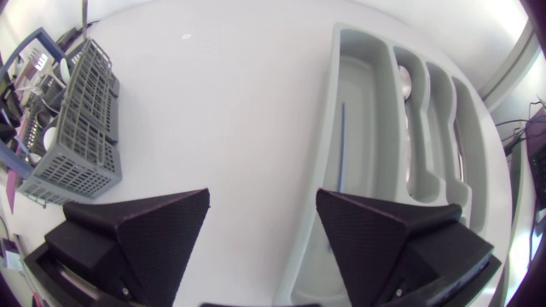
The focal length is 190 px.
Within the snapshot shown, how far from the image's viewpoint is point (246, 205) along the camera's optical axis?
18.9 centimetres

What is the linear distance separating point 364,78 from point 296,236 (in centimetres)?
24.2

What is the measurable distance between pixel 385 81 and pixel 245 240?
0.26 meters

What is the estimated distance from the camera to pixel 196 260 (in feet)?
0.54

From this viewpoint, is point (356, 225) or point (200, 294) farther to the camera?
point (200, 294)

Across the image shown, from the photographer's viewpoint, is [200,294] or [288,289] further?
[200,294]

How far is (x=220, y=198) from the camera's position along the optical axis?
19.3 cm

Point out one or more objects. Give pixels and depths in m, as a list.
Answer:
- spoon [407, 81]: 0.226 m

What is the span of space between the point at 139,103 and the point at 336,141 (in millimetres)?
287

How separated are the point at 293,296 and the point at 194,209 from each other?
0.405 feet

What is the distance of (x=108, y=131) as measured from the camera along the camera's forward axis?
20.0 cm

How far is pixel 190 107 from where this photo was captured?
0.24 meters

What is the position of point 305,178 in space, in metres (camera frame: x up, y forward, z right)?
(-0.037, 0.199, 0.043)

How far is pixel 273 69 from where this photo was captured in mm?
266

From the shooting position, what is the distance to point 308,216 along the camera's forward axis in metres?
0.14

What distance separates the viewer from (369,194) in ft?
0.60

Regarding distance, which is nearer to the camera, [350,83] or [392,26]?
[350,83]

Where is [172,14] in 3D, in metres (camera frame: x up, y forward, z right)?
(0.337, 0.379, -0.240)
